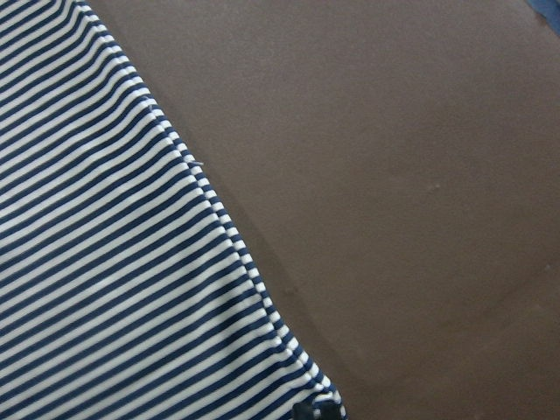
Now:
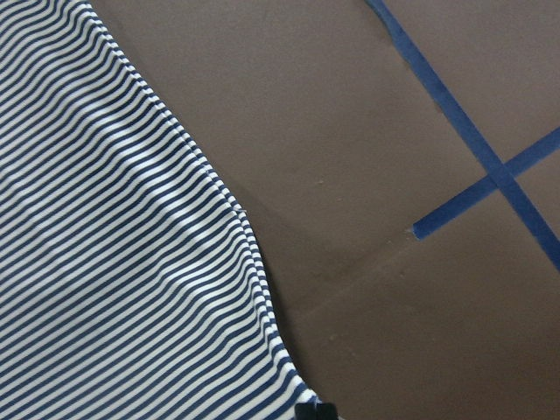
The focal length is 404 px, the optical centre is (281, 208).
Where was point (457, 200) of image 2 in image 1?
out of view
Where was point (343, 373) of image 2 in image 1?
out of view
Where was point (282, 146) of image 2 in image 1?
[376, 138]
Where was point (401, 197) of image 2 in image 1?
[557, 201]
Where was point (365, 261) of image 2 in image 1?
[516, 297]
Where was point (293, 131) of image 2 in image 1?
[391, 116]
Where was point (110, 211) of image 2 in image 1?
[130, 243]
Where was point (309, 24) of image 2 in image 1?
out of view
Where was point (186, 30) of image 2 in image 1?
out of view
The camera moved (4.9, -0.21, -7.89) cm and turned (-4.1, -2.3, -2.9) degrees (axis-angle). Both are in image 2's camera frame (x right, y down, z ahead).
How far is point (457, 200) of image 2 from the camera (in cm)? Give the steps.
Same point in image 1: out of view, so can't triangulate
Depth ≈ 23.5 cm
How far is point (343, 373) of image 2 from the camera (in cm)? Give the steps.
Same point in image 1: out of view, so can't triangulate
Depth ≈ 23.5 cm
